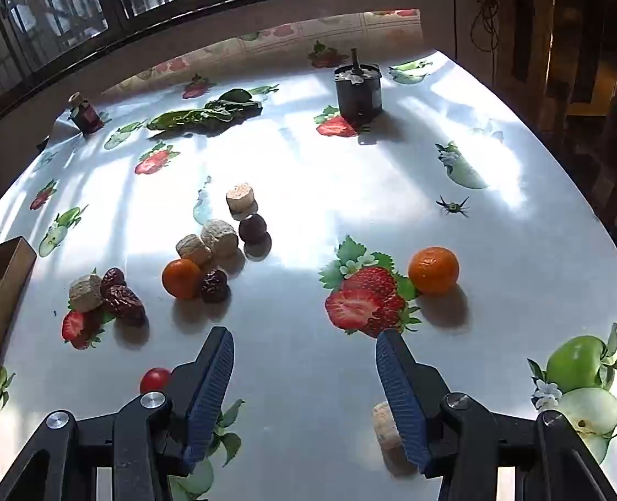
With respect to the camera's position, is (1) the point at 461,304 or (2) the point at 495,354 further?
(1) the point at 461,304

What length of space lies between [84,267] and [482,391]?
0.389m

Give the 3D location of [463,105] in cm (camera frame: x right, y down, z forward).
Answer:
(19.1, -17.6, 35.6)

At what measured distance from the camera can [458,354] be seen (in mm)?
196

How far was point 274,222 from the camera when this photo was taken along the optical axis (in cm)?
30.7

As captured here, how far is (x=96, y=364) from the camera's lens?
0.771 ft

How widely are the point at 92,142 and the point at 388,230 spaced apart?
61.9cm

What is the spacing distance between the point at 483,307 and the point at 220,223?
0.220 meters

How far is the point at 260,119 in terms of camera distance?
45.1 centimetres

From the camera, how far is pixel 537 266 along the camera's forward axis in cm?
21.8

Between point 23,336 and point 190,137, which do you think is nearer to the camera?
point 23,336

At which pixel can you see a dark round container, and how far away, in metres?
(358, 90), 0.371 metres

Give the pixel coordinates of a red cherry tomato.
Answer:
[155, 380]

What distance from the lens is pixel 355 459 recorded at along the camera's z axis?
16.7 cm

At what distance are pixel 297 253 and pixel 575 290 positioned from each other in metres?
0.226

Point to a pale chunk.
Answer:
(384, 423)

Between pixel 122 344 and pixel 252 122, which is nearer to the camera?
pixel 122 344

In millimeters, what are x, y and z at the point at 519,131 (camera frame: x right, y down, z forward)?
(211, -117, 274)

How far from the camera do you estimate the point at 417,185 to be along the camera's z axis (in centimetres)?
30.5

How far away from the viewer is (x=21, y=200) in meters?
0.489
